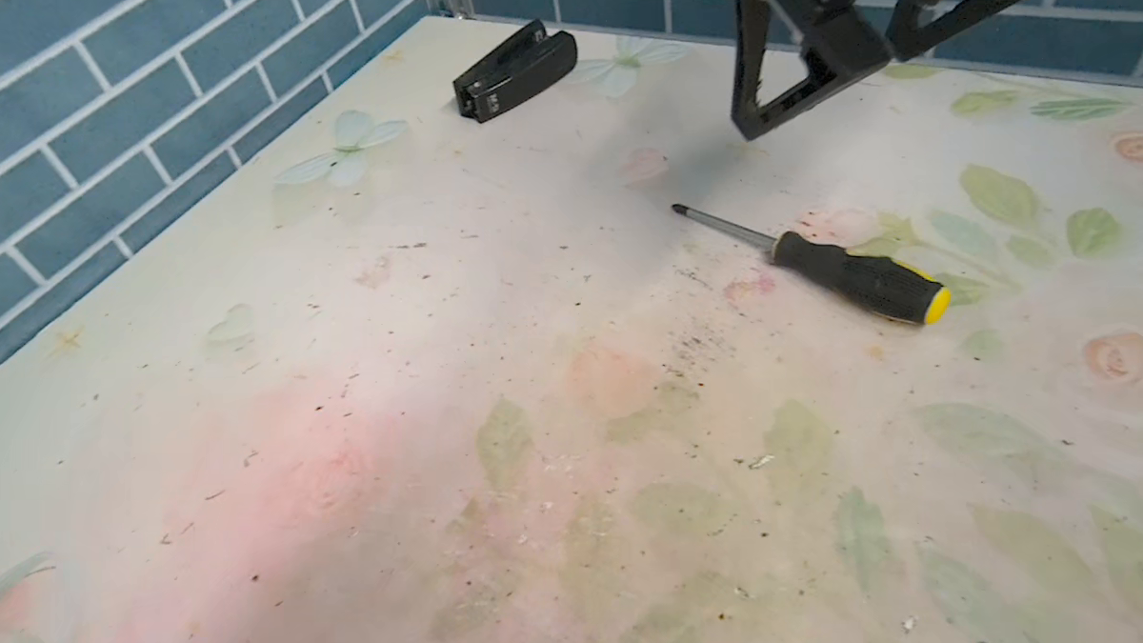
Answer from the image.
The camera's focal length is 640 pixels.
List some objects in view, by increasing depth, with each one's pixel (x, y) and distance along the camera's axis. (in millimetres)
black and yellow screwdriver: [882, 286]; 306 mm
black stapler: [531, 61]; 501 mm

